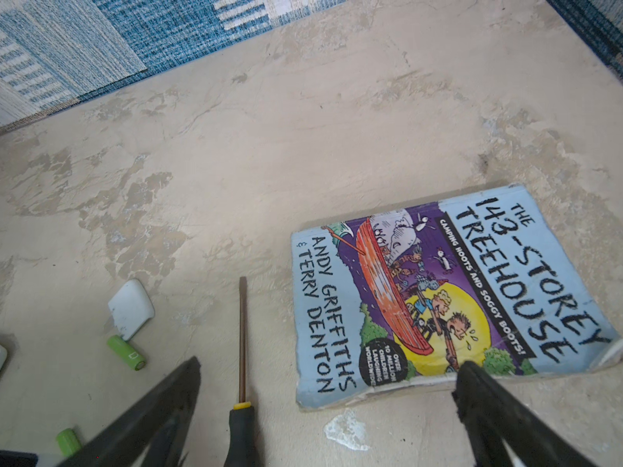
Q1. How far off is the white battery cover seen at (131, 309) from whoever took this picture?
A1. 27.3 cm.

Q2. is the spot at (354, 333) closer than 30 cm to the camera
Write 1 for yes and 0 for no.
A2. 1

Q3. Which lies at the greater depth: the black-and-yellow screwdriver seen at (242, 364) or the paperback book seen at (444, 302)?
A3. The black-and-yellow screwdriver.

